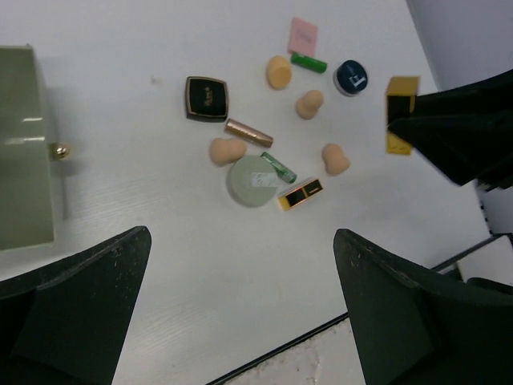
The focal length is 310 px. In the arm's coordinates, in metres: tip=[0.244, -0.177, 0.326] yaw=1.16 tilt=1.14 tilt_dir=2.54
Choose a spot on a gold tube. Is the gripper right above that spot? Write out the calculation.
Gold tube: pixel (234, 127)
Where the gripper would land: (163, 255)
Gap right in the picture ~ 0.092 m
Gap up in the picture ~ 0.195 m
Picture right, in the arm's axes = (cos(yaw), sin(yaw)) = (cos(1.16), sin(1.16)) = (0.399, 0.917)
Picture up, in the arm's axes = (-sin(yaw), cos(yaw)) = (-0.917, 0.399)
Move = gap right * picture right + gap up * picture up = 0.092 * (0.399, 0.917) + 0.195 * (-0.917, 0.399) = (-0.142, 0.162) m
Target = tip + move = (0.244, -0.177) + (-0.142, 0.162) = (0.102, -0.015) m
Length of the move = sqrt((-0.142)**2 + 0.162**2) = 0.215 m
Lined up (within 0.02 m)? 0.215 >= 0.02, so no
